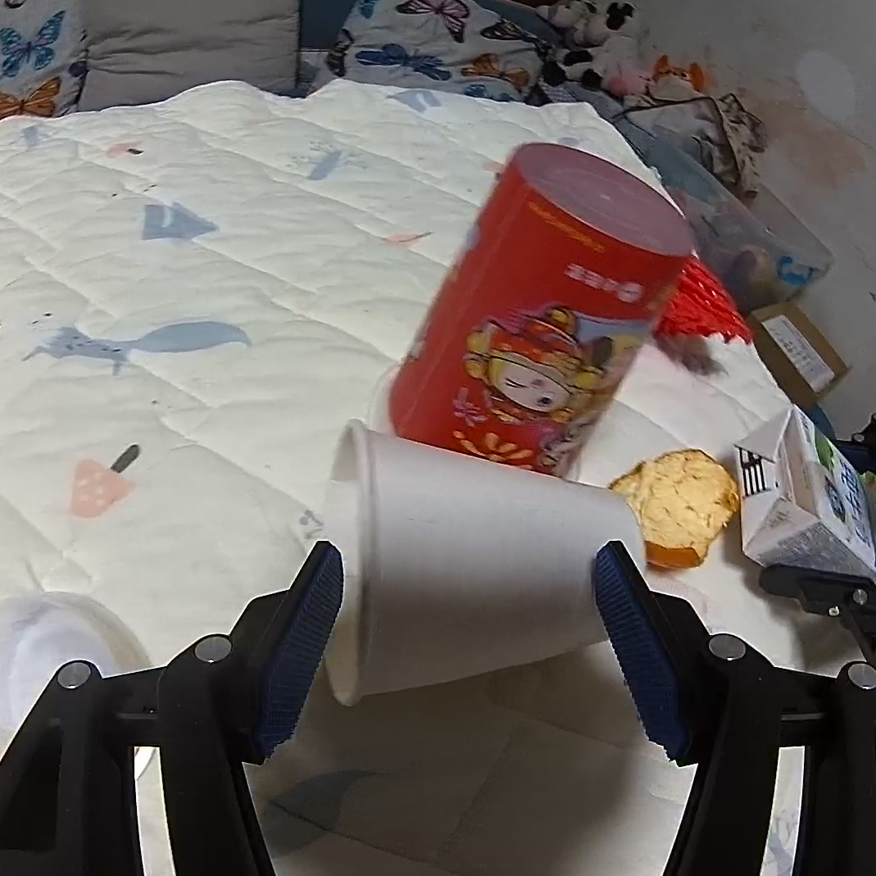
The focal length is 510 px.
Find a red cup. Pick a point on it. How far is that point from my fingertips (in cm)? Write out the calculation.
Where the fingertips would meet: pixel (463, 555), depth ≈ 13.1 cm
Red cup: pixel (564, 274), depth ≈ 11.3 cm
Forward = object depth - fingertip depth = 11.3 - 13.1 = -1.8 cm
Right of the fingertips ≈ 2.3 cm
Down from the fingertips ≈ -7.0 cm
Total distance = √(forward² + right² + down²) = √((-1.8)² + 2.3² + (-7.0)²) = 7.6 cm
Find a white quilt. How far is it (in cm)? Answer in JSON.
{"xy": [200, 278], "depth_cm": 21.2}
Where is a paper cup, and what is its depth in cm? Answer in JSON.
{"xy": [468, 559], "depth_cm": 10.9}
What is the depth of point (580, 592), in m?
0.123
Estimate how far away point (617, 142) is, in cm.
42.9
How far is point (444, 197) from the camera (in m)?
0.312
